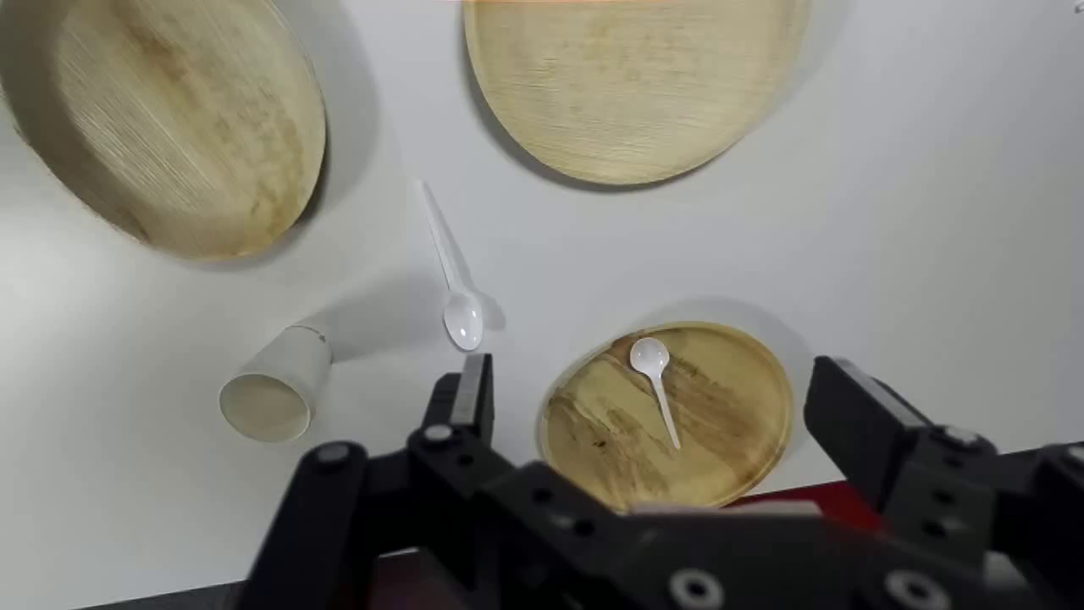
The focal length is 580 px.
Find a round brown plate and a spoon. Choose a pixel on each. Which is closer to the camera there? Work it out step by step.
Round brown plate: at (604, 439), depth ~ 62.7 cm
Spoon: at (649, 358), depth ~ 56.4 cm
Depths: 56.4 < 62.7
Closer to the camera: spoon
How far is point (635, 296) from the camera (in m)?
0.549
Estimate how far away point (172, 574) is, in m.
0.755
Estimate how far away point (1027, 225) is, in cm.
50.6
